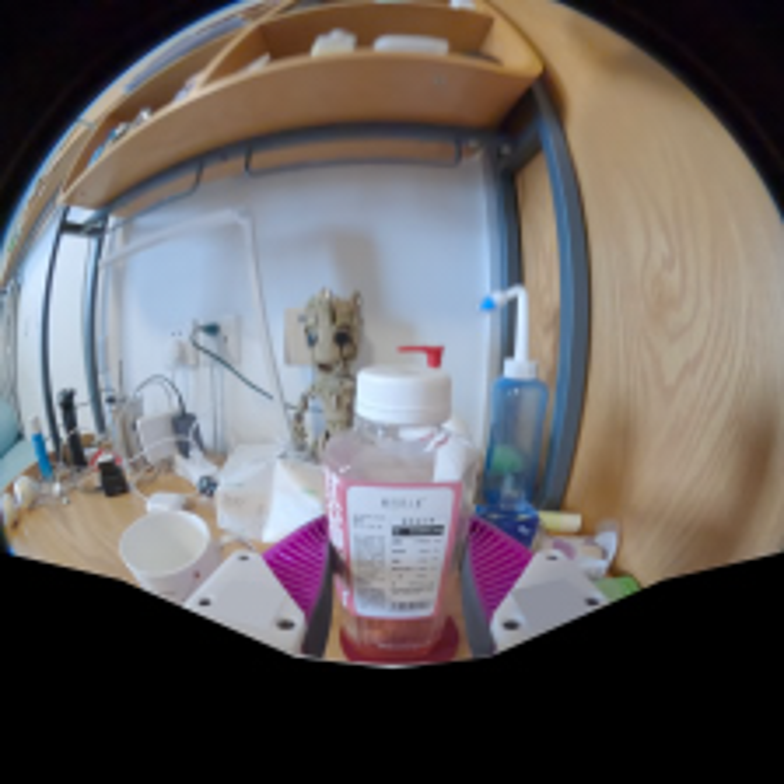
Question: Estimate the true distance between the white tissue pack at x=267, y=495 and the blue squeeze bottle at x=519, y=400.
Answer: about 28.1 cm

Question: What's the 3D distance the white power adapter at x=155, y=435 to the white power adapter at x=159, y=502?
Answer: about 13.4 cm

